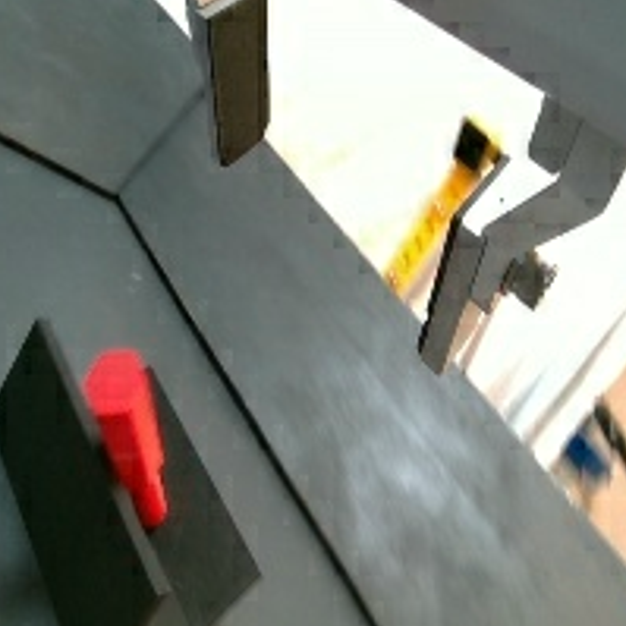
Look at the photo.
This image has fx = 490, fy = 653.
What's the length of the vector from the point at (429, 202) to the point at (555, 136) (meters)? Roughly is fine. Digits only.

0.50

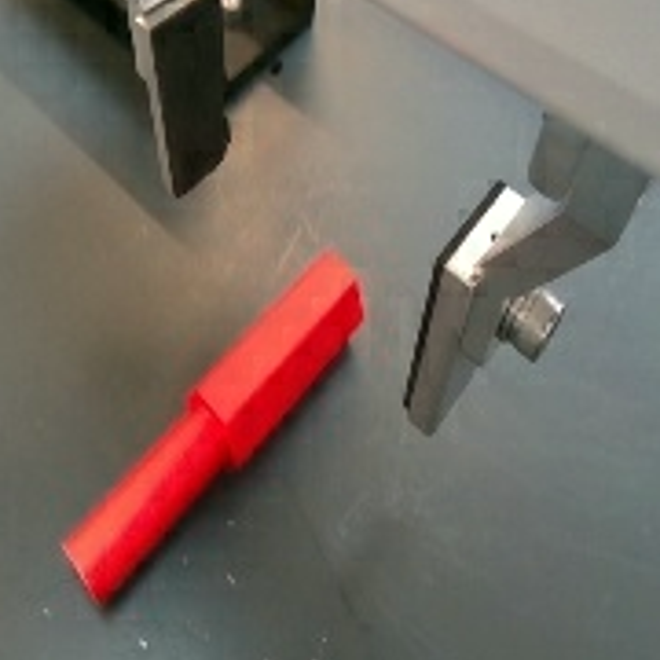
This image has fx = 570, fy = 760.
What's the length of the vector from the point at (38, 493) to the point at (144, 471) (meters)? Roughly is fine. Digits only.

0.04

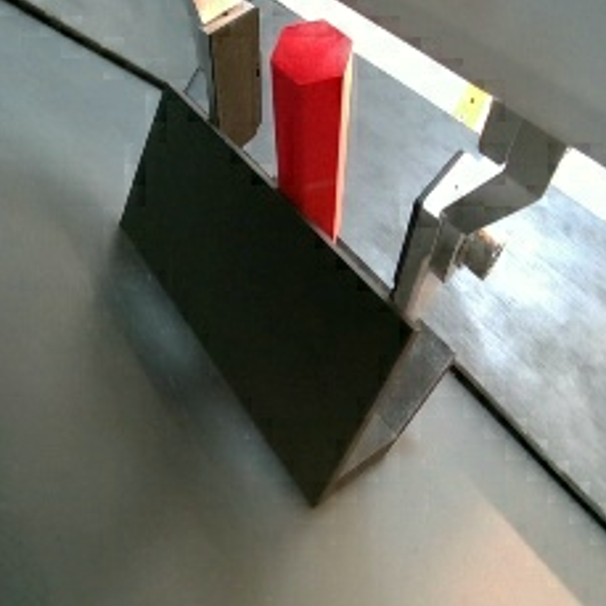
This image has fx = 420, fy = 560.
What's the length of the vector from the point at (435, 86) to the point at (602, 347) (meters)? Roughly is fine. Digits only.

0.31

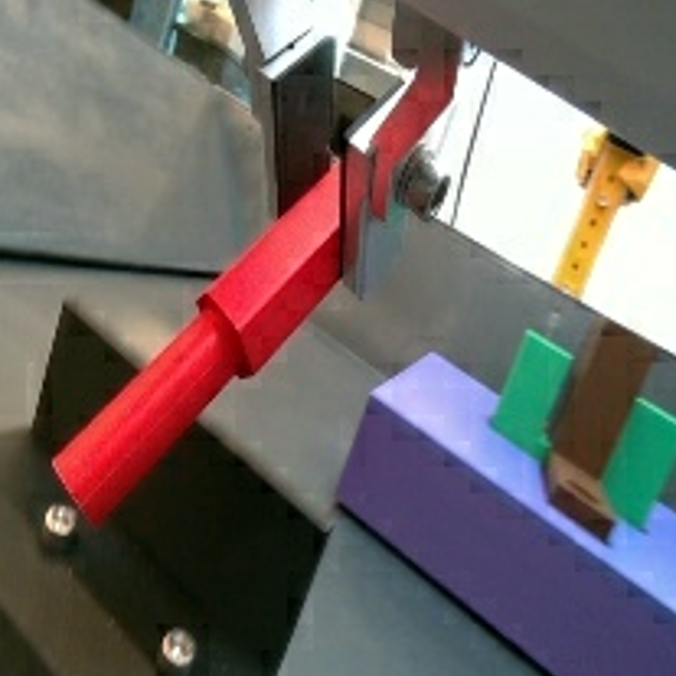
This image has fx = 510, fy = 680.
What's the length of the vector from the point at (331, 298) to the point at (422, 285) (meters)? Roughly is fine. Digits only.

0.11

